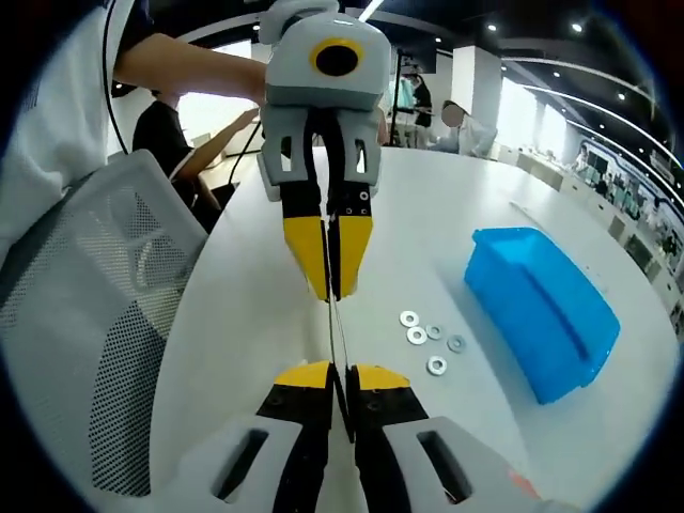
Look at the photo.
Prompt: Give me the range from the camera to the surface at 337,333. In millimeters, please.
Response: around 160 mm

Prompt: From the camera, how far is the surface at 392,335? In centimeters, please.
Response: around 16 cm

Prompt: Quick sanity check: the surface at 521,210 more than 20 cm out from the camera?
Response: yes

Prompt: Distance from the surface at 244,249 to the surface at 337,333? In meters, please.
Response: around 0.15 m

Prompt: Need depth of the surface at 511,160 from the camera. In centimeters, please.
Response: around 206 cm

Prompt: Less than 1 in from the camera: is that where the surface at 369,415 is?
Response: no

